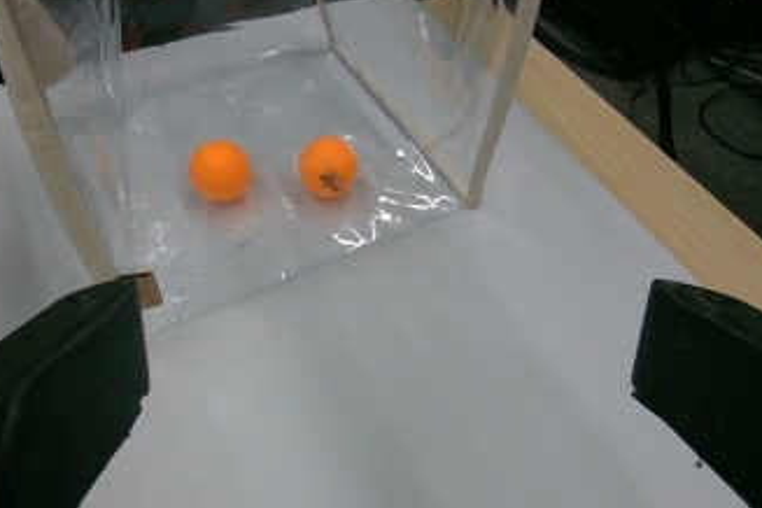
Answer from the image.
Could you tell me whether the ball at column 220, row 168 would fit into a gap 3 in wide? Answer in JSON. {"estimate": true}
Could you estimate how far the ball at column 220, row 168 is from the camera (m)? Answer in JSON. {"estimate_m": 0.324}
